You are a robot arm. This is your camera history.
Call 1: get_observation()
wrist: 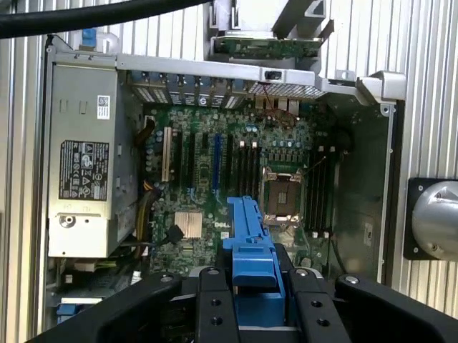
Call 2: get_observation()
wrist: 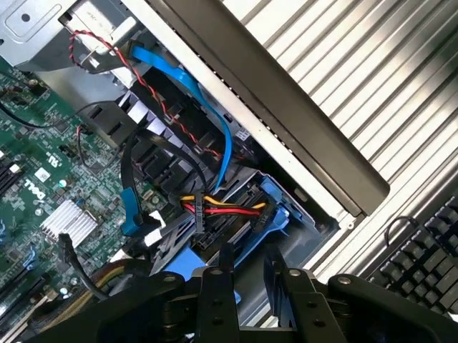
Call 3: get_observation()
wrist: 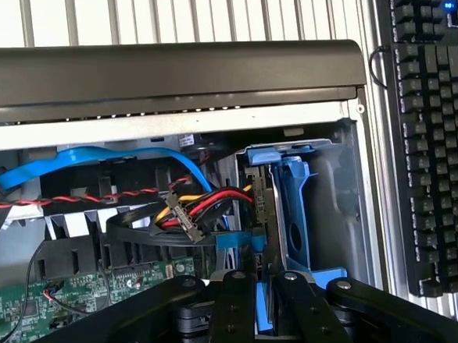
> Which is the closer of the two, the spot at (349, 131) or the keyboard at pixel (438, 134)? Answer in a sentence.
The spot at (349, 131) sits closer.
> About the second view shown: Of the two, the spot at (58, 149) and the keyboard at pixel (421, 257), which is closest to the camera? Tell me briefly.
Going with the spot at (58, 149).
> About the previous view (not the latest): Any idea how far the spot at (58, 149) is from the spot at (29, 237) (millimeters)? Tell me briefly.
109 mm
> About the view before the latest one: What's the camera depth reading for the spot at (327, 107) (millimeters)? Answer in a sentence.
I'd say 366 mm.
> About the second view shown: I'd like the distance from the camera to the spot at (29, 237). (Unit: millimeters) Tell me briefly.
About 317 mm.
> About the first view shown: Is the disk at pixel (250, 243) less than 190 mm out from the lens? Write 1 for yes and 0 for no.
1
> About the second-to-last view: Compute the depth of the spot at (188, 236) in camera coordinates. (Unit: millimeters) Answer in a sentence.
The depth is 212 mm.
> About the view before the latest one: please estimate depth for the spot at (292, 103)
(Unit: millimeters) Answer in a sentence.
The depth is 182 mm.
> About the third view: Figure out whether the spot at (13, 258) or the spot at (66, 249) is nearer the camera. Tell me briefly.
The spot at (66, 249).
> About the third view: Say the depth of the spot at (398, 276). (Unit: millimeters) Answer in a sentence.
The depth is 366 mm.
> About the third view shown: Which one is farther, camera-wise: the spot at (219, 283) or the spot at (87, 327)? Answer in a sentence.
I'd go with the spot at (219, 283).
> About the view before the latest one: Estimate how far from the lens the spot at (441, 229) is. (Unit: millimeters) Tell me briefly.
Approximately 347 mm.
